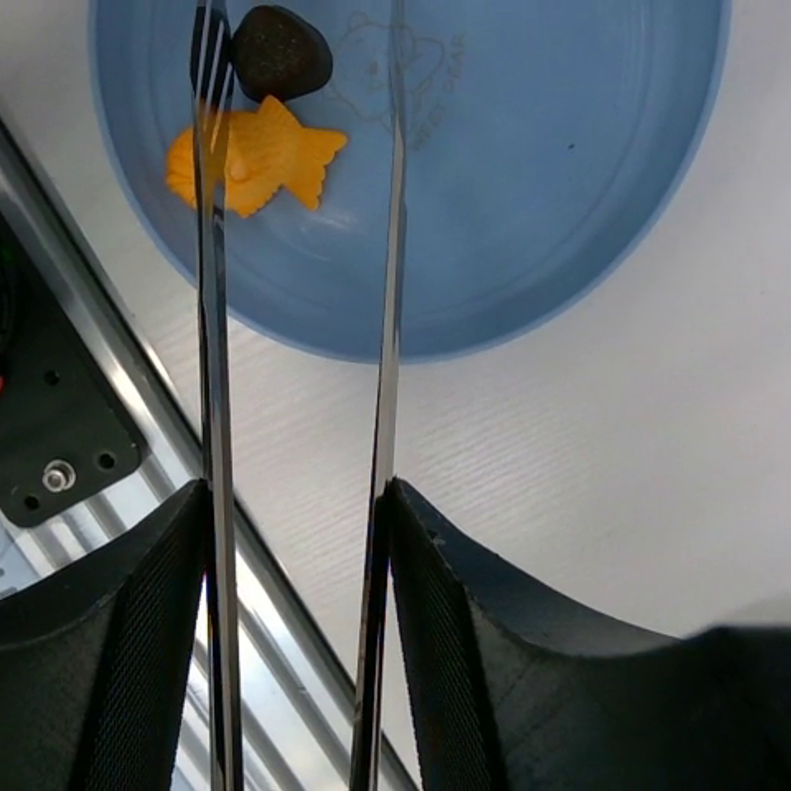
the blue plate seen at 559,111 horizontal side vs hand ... right
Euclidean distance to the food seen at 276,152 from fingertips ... 12.7 centimeters
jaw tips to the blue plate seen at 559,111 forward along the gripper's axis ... 13.7 centimeters
